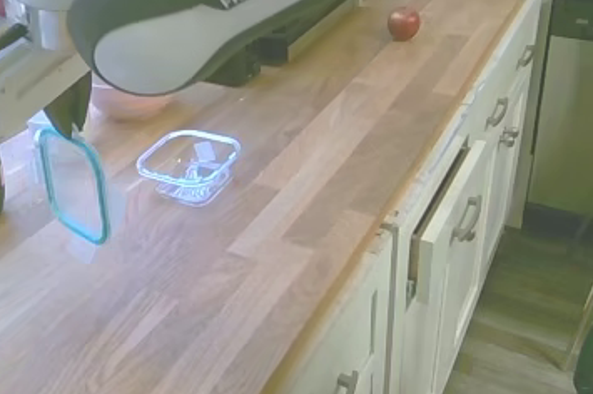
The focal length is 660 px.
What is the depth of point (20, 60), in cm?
52.7
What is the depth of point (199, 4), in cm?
38.5
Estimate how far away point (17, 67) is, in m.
0.524
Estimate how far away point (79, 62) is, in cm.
60.0
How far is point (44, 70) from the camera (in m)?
0.563
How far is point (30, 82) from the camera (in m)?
0.556
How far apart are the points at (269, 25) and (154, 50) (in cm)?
7.2
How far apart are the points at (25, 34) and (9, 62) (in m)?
0.026
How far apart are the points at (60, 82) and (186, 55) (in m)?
0.225
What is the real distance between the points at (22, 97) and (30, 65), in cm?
3.3
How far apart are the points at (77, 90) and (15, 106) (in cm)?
9.7
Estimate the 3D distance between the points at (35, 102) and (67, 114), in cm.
7.8
